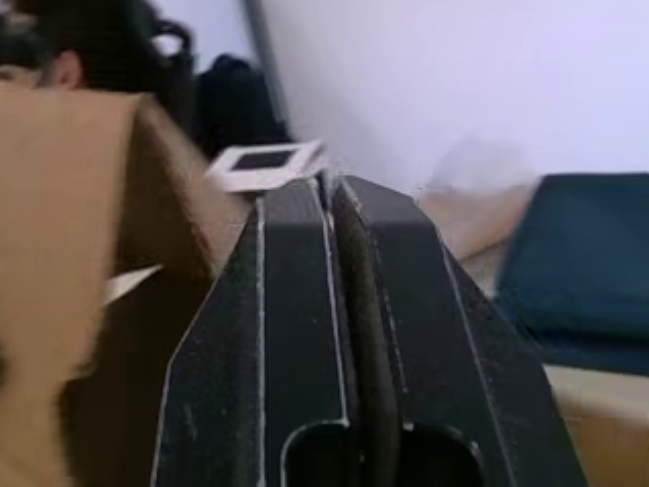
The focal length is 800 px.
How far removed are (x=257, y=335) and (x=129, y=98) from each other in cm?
6.1

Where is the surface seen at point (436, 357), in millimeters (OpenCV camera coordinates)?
(9, 9, 67)

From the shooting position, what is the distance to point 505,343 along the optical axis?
0.07m

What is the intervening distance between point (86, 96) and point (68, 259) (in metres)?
0.03

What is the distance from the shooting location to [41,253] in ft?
0.42

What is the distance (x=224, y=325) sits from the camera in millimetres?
69

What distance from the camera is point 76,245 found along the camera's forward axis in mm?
122

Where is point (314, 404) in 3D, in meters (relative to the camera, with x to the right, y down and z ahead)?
(-0.001, 0.012, 0.062)

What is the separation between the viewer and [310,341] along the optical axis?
0.217 ft

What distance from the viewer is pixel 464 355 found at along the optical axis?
68 millimetres

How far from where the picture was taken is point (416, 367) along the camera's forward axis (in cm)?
6.6

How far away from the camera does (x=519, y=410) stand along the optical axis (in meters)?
0.07

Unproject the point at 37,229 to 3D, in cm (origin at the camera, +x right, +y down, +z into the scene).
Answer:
(-4.8, -0.2, 13.1)

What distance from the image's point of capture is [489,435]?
0.206 feet

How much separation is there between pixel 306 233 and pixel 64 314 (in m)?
0.06
